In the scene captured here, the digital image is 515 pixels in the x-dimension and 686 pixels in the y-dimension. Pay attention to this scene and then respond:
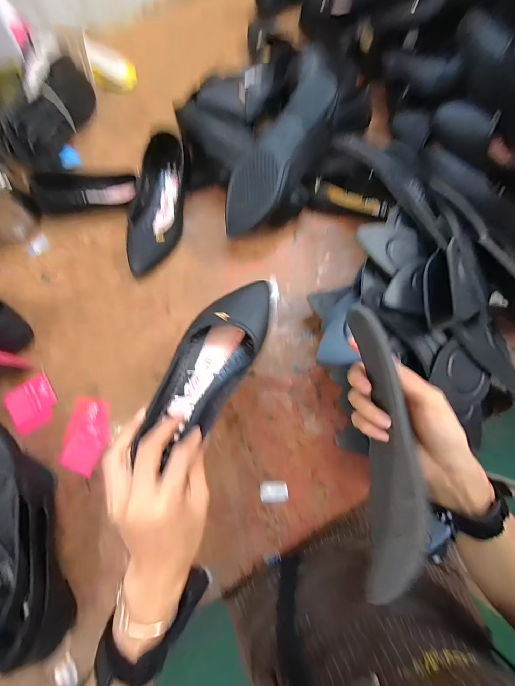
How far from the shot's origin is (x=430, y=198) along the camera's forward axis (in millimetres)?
393

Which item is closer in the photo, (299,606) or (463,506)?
(463,506)

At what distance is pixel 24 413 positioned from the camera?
1.356 feet

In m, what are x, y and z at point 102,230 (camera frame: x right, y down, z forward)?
(-0.287, -0.208, 0.492)

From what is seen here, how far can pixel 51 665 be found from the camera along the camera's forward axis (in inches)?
13.38

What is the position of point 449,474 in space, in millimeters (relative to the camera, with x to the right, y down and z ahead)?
(166, 114, 230)

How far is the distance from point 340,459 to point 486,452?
127.4 centimetres

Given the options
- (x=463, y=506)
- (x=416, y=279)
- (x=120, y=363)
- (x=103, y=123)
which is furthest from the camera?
(x=103, y=123)

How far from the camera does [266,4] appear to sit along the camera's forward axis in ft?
2.007

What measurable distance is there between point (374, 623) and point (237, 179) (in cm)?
61.6

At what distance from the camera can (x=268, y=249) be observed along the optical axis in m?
0.482

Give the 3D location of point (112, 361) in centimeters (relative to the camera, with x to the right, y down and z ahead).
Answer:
(-24.0, 3.1, 43.8)

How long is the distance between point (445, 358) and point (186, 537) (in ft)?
1.108

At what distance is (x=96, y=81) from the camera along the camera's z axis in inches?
22.42

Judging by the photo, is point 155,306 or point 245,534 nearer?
point 245,534

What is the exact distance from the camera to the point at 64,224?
492 mm

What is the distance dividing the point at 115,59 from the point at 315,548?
104.7 cm

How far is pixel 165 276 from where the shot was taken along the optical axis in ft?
1.553

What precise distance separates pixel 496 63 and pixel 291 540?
683mm

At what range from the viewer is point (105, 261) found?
472 mm

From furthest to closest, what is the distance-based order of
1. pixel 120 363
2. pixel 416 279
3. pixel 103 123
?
1. pixel 103 123
2. pixel 120 363
3. pixel 416 279

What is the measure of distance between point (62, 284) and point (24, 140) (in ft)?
0.859
